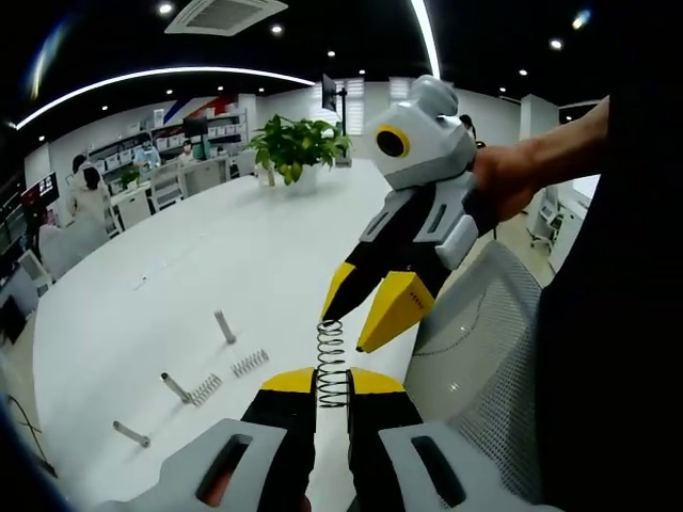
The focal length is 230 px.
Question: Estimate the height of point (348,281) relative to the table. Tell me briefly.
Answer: It's 163 mm up.

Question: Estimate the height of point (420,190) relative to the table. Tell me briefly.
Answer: Its height is 213 mm.

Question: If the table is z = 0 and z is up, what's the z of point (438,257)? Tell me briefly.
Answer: It's 193 mm up.

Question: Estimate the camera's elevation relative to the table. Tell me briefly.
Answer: It's 256 mm up.

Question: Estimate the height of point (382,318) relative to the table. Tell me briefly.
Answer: Its height is 168 mm.

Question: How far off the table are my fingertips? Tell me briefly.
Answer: The drop is 143 mm.

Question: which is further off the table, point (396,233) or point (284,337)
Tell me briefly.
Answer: Point (396,233) is higher.

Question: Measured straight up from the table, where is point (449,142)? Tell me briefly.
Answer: It's 256 mm up.

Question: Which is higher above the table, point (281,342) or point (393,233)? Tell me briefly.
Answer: Point (393,233) is higher.

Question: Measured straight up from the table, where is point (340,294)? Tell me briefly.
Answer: It's 158 mm up.

